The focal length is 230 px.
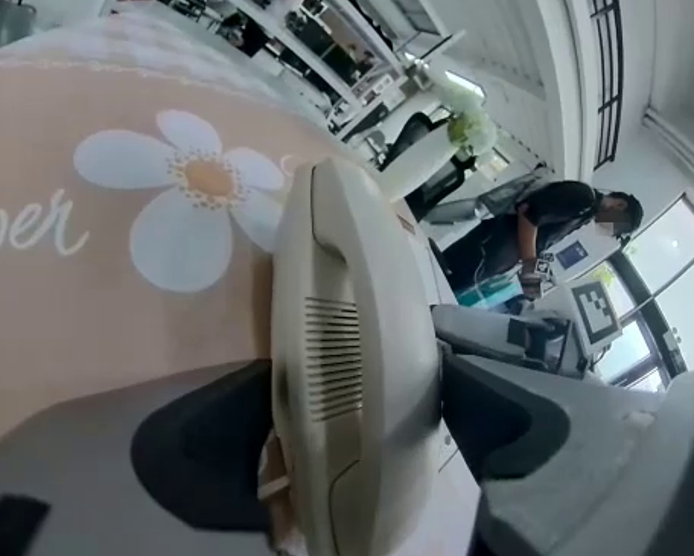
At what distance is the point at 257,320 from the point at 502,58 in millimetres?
3717

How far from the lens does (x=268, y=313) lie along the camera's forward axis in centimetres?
14.0

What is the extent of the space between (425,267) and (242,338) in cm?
35.9

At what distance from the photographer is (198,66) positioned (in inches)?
7.74

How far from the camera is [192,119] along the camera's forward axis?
159 millimetres

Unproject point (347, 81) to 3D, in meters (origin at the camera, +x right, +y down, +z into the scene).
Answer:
(-0.020, -1.922, 1.781)

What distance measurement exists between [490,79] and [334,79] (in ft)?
9.59

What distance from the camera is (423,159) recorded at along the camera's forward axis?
14.72 inches

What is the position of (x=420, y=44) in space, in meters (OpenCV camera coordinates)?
(1.411, -4.545, 3.021)

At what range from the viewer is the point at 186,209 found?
0.13m

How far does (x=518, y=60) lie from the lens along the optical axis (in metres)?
1.52

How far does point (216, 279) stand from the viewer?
124 millimetres

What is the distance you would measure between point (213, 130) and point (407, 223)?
0.40 m

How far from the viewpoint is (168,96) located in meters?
0.14

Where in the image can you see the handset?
[343,340]

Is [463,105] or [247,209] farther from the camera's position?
[463,105]

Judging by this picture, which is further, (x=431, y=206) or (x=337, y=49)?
(x=337, y=49)

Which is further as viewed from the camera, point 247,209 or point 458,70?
point 458,70
